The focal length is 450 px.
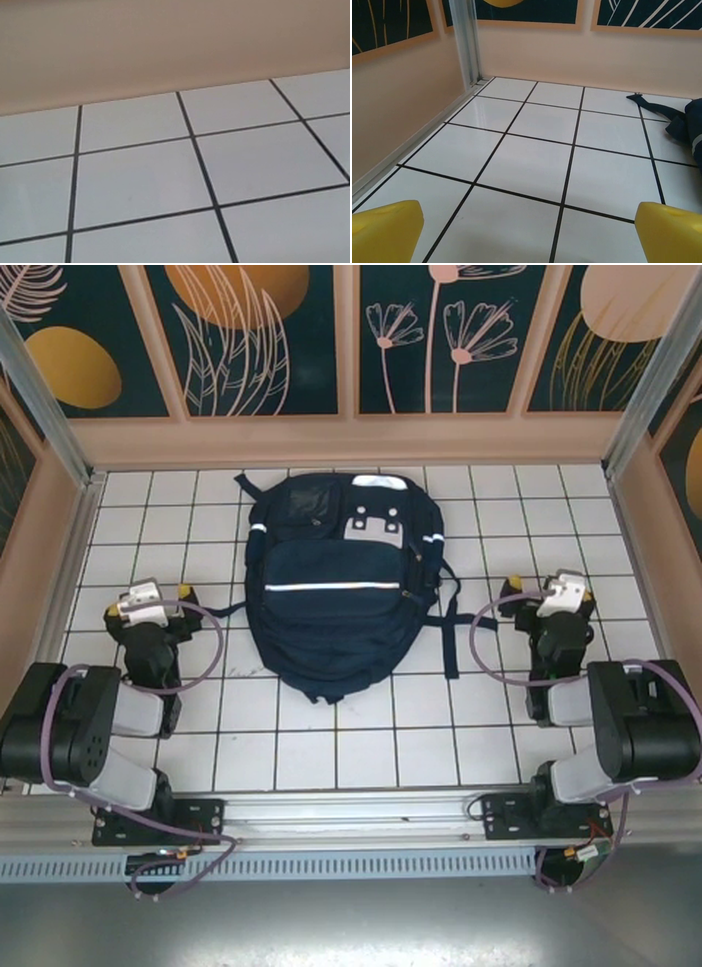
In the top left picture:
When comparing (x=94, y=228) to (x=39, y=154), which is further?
(x=39, y=154)

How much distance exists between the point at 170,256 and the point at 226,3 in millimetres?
301

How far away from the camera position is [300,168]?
33.4cm

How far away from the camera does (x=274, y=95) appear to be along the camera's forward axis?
17.63 inches

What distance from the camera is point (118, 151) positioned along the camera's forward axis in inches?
15.03

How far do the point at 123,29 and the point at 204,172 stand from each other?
202 mm

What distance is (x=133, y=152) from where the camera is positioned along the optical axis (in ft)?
1.24

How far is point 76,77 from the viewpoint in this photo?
0.49 metres

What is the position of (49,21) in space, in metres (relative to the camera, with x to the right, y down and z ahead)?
(-0.123, -0.106, 0.464)

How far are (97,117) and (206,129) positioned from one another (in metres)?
0.11

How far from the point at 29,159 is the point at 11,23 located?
0.502ft

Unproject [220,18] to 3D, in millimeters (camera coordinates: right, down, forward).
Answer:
(48, -117, 484)

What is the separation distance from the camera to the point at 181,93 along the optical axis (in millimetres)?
470

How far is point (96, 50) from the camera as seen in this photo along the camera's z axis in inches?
18.95

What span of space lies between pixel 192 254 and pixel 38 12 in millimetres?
305

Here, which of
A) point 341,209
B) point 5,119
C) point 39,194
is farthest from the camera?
point 5,119

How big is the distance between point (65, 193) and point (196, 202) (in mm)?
100

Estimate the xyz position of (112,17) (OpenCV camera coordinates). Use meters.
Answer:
(-0.062, -0.113, 0.470)

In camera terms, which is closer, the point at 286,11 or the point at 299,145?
the point at 299,145

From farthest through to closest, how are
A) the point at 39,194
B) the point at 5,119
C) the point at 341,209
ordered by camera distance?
the point at 5,119 → the point at 39,194 → the point at 341,209

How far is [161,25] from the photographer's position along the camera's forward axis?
18.84 inches

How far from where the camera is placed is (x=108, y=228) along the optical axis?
0.970 ft

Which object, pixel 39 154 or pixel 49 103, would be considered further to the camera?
pixel 49 103
